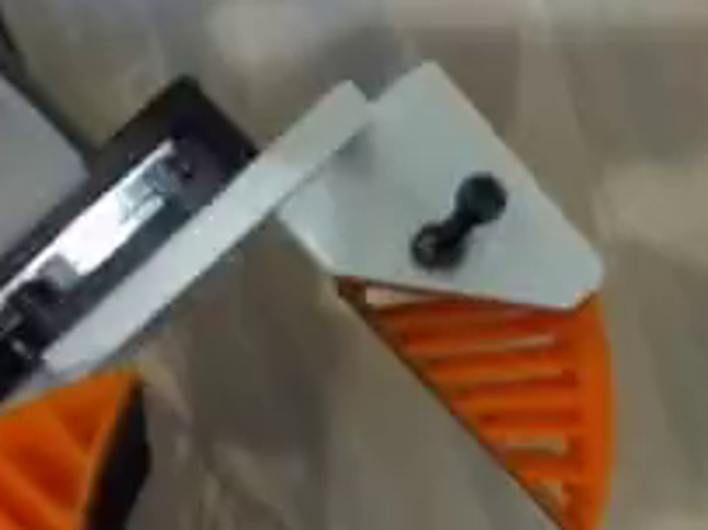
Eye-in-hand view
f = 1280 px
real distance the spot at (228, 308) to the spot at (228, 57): 3 inches
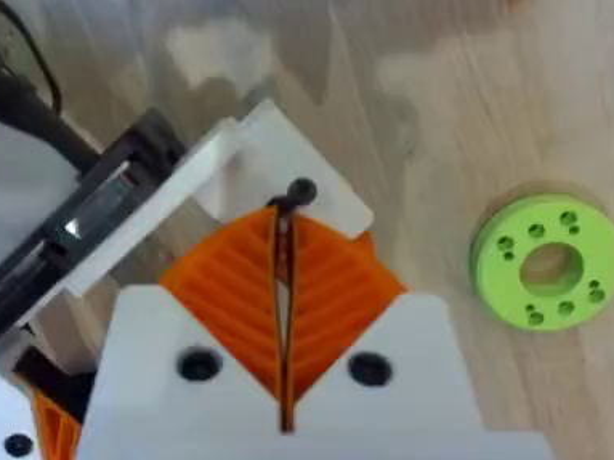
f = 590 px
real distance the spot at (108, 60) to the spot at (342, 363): 11 inches
